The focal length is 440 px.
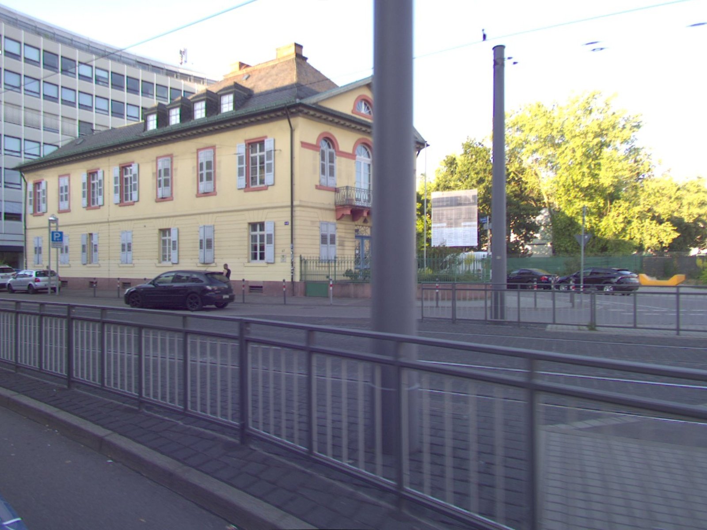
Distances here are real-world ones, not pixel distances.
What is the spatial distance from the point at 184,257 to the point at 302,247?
26.1ft

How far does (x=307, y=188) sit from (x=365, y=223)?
14.6ft

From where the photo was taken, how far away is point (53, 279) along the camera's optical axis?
2591 centimetres

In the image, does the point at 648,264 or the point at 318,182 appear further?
the point at 648,264

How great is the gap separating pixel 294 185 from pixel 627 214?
45.1 metres

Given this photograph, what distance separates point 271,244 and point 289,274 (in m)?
1.74

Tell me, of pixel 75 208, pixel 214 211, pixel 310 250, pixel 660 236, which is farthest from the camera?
pixel 660 236

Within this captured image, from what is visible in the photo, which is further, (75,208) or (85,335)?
(75,208)

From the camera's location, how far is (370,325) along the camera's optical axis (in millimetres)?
10447

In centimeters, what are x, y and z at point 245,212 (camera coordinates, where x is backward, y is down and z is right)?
(-2253, -262, -563)

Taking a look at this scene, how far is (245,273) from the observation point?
22.5 meters

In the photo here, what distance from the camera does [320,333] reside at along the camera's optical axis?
9294 mm

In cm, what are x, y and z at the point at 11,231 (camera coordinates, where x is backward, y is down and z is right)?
(-4232, -331, -3450)

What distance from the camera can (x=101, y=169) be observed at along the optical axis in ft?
92.3

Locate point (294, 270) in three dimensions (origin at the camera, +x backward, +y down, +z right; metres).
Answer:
(-21.09, 0.24, -2.86)

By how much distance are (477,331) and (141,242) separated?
23.0 meters

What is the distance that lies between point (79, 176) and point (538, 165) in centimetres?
4897

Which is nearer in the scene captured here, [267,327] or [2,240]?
[267,327]

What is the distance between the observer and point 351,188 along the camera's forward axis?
23.6m

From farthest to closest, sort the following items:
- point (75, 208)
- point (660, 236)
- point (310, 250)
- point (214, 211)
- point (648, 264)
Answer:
1. point (660, 236)
2. point (648, 264)
3. point (75, 208)
4. point (214, 211)
5. point (310, 250)

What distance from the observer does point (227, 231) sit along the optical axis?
23.1m

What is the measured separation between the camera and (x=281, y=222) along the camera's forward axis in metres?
21.4

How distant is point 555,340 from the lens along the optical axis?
835 cm
